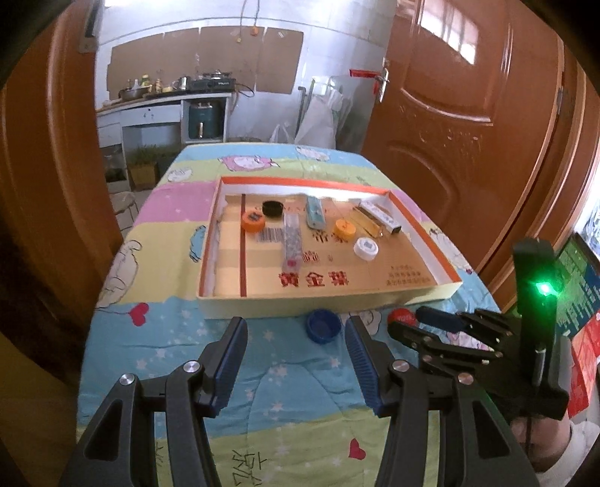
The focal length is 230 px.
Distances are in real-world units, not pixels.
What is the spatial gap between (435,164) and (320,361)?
76.2 cm

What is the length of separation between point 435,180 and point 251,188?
0.642 meters

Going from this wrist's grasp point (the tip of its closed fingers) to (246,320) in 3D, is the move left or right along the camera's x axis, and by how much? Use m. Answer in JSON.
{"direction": "left", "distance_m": 0.046}

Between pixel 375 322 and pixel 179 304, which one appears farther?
pixel 375 322

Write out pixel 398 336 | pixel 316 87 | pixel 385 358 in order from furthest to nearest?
pixel 316 87 → pixel 398 336 → pixel 385 358

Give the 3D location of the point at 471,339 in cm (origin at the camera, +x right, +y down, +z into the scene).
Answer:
(21.4, 9.5, 21.2)

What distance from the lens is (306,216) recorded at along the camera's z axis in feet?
1.052

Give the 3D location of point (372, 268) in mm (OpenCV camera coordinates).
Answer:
(90, 9, 270)

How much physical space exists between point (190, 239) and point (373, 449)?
0.287m

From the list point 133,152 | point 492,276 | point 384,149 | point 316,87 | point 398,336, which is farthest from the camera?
point 316,87

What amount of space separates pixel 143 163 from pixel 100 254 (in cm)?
176.2

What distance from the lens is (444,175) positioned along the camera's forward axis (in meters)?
0.608

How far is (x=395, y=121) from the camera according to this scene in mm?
787

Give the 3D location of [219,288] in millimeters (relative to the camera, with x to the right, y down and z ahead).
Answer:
(-77, 26, 214)

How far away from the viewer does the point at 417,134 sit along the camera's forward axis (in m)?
0.687

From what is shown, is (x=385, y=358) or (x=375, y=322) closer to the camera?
(x=385, y=358)

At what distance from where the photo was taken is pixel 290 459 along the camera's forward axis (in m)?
0.118

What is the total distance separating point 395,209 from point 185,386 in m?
0.399

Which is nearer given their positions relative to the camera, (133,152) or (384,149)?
(384,149)

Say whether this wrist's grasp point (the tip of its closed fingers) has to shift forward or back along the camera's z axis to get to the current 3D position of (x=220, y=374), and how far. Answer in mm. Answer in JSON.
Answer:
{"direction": "back", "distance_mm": 57}

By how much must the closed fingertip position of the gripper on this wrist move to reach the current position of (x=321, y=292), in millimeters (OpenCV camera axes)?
(25, -4, 103)

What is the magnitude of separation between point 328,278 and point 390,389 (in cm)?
18.2

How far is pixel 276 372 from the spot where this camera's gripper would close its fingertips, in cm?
6.8

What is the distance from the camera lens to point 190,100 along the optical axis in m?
1.187

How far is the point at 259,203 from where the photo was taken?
334 mm

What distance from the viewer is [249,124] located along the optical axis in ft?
5.693

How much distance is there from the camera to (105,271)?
19.6 centimetres
